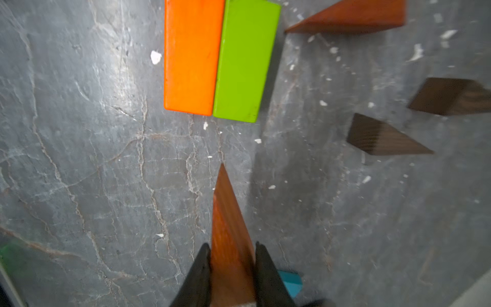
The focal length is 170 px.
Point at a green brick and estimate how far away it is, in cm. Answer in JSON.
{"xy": [251, 17], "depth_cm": 8.9}
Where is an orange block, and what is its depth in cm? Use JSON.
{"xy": [193, 17], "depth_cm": 8.6}
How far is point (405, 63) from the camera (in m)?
0.14
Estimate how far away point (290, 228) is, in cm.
20.1
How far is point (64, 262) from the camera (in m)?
0.18
